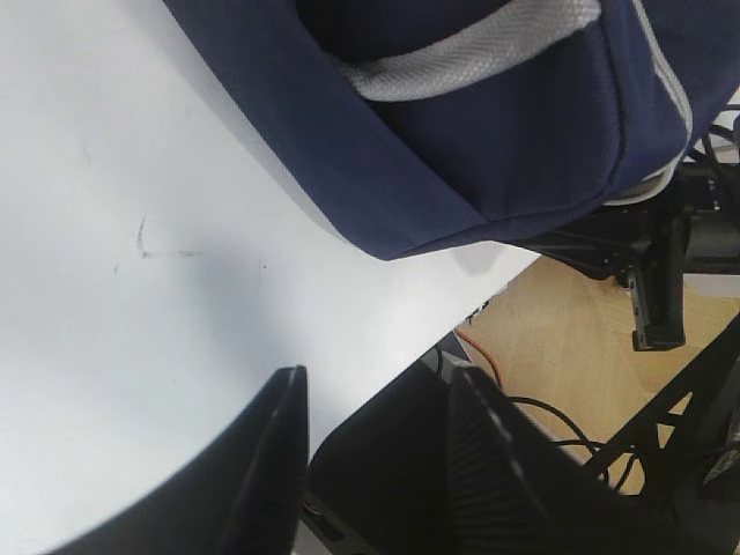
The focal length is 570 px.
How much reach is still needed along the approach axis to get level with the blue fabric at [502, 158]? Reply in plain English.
Looking down the gripper's axis, the fingertips are behind the blue fabric at [502, 158] by 10.3 cm.

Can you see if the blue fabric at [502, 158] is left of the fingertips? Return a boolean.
false

